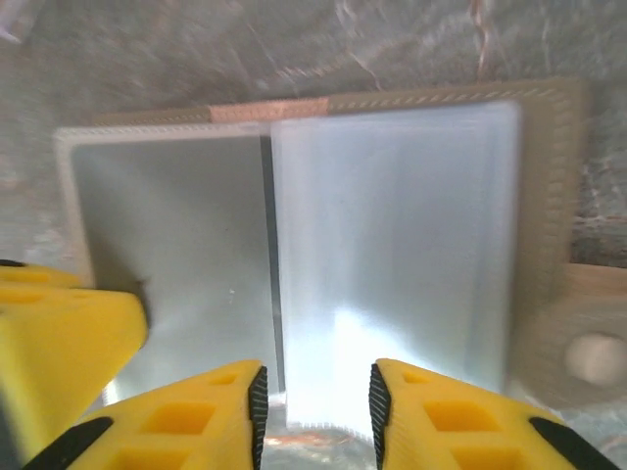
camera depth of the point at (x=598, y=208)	8.5 cm
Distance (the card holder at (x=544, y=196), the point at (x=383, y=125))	4.2 cm
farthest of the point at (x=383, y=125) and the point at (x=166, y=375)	the point at (x=166, y=375)
